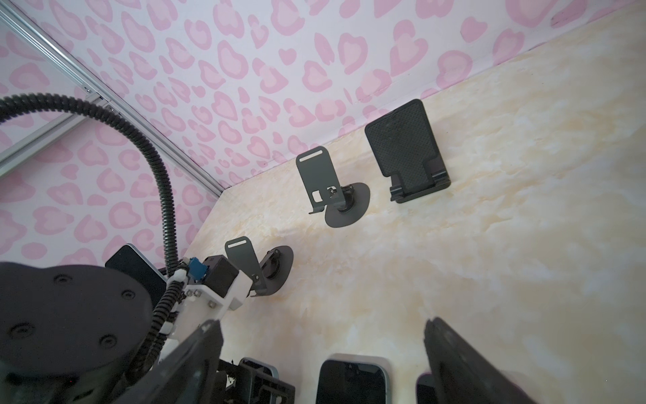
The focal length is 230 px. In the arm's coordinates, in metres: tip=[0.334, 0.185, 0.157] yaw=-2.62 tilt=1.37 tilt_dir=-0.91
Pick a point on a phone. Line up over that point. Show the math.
Phone: pixel (351, 382)
Where the gripper would land: (425, 396)
Offset right in the picture ≈ -0.063 m
Offset up in the picture ≈ 0.018 m
Picture right, in the arm's axes = (cos(yaw), sin(yaw)) = (cos(-2.62), sin(-2.62)) = (-0.867, -0.498)
Picture up, in the arm's axes = (-sin(yaw), cos(yaw)) = (0.498, -0.867)
Move = offset right × picture right + offset up × picture up = -0.063 × (-0.867, -0.498) + 0.018 × (0.498, -0.867) = (0.064, 0.016) m
Goal = tip + move = (0.334, 0.185) + (0.064, 0.016) = (0.398, 0.201) m
Length of the move = √(0.064² + 0.016²) = 0.066 m
Lined up already (within 0.02 m)? 0.066 ≥ 0.02, so no
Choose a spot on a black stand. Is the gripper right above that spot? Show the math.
Black stand: pixel (330, 192)
Where the gripper would land: (425, 396)
Offset right in the picture ≈ -0.044 m
Offset up in the picture ≈ 0.214 m
Picture right, in the arm's axes = (cos(yaw), sin(yaw)) = (cos(-2.62), sin(-2.62)) = (-0.867, -0.498)
Picture up, in the arm's axes = (-sin(yaw), cos(yaw)) = (0.498, -0.867)
Move = offset right × picture right + offset up × picture up = -0.044 × (-0.867, -0.498) + 0.214 × (0.498, -0.867) = (0.145, -0.164) m
Goal = tip + move = (0.334, 0.185) + (0.145, -0.164) = (0.479, 0.021) m
Length of the move = √(0.145² + (-0.164)²) = 0.219 m
Lined up (within 0.02 m)? 0.219 ≥ 0.02, so no
